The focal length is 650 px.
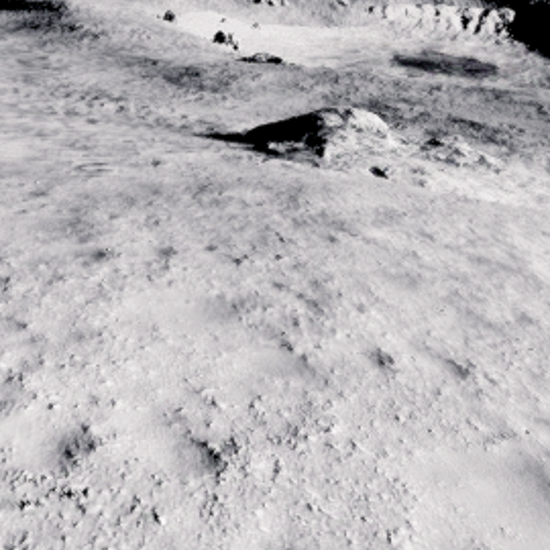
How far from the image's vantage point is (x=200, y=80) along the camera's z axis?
7157 cm

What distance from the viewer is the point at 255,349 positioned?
7.31m

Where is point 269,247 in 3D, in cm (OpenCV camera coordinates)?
(-14, -43, 1192)

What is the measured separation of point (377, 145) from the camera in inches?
1287

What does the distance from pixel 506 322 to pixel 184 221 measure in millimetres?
6048

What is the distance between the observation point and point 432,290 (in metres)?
11.3

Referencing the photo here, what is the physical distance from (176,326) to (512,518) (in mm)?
3978

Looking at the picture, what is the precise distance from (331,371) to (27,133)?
19.7 m

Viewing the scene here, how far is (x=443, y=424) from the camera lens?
21.8 feet

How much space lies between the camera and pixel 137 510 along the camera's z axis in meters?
4.29

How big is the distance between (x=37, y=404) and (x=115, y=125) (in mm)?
32619

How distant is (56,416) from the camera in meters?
5.13

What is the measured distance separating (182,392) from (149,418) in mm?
620

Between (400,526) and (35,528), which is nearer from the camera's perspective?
(35,528)

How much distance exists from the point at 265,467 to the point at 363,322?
4.06m

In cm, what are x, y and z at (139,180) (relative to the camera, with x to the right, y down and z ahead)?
(-345, -228, 1660)

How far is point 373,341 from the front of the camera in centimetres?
838

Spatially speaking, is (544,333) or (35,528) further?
(544,333)

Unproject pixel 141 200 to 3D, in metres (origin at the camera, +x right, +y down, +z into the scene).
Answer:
(-2.89, -1.51, 14.07)

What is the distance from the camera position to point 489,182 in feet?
97.7

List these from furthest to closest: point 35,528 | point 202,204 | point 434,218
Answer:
point 434,218
point 202,204
point 35,528

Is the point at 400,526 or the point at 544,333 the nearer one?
the point at 400,526

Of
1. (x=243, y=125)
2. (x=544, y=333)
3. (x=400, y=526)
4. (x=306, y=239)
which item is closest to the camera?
(x=400, y=526)
